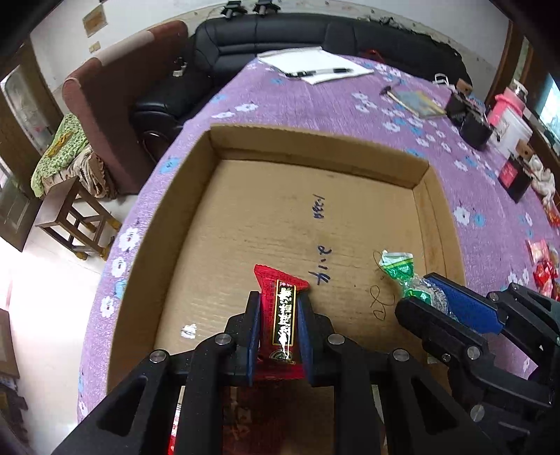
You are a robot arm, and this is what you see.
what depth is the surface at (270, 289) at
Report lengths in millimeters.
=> 118
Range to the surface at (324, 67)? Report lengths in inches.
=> 12.2
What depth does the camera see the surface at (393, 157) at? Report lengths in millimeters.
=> 152
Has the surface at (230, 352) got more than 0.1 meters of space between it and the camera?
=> nope
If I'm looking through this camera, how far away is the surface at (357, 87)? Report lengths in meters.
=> 0.282
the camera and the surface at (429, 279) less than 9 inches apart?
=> yep
